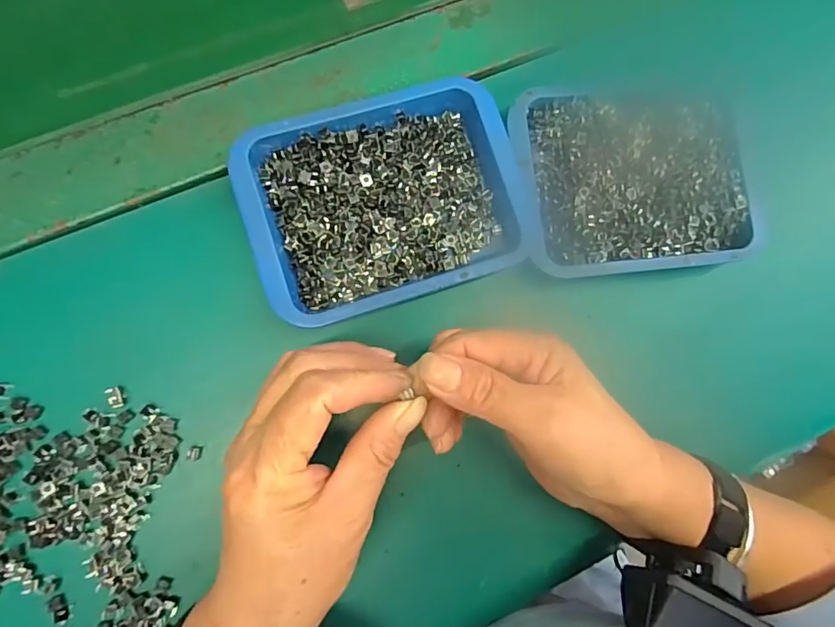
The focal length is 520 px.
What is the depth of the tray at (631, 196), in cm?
31.8
